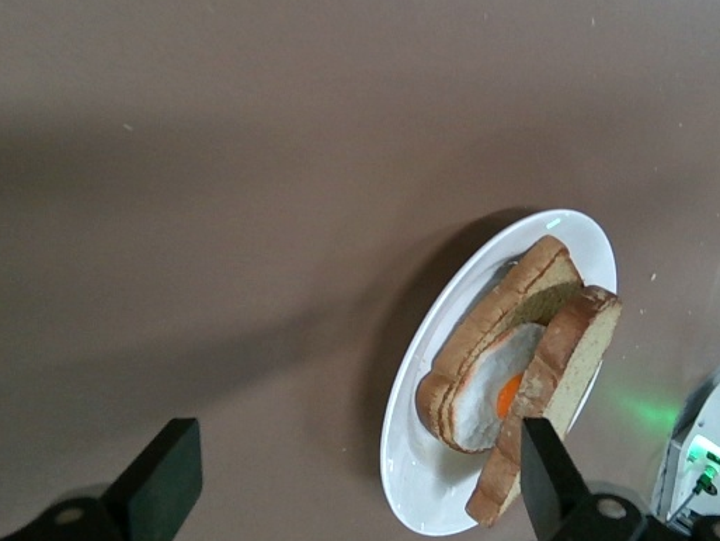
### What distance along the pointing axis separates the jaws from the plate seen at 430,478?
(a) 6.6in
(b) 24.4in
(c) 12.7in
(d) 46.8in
a

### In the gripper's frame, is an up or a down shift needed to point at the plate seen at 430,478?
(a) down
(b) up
a

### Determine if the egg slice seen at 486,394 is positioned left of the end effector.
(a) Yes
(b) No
b

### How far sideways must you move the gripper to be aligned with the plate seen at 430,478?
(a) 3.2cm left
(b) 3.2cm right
b

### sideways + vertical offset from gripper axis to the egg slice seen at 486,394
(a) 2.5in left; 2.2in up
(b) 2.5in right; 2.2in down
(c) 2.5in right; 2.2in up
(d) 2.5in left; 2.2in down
b

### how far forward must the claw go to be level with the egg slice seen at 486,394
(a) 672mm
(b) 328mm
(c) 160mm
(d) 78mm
c

